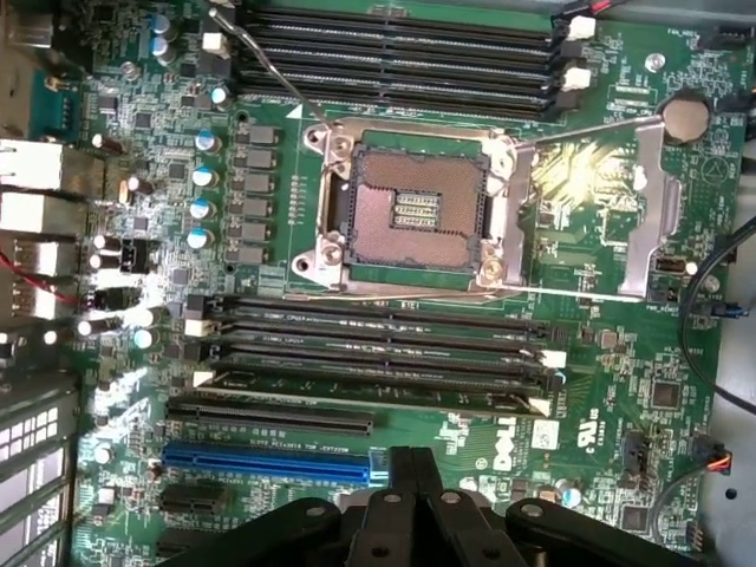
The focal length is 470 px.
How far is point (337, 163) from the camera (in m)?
0.203
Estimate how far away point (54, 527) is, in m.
0.201
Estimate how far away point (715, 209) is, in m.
0.207
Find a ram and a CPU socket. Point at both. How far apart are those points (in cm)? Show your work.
Ram: at (378, 388), depth ≈ 19.6 cm
CPU socket: at (414, 210), depth ≈ 20.5 cm
Difference across the image ≈ 7.8 cm
Depth difference = 20.5 - 19.6 = 0.9 cm
Straight-line distance = sqrt(difference across the image^2 + depth difference^2) = sqrt(7.8^2 + 0.9^2) = 7.9 cm
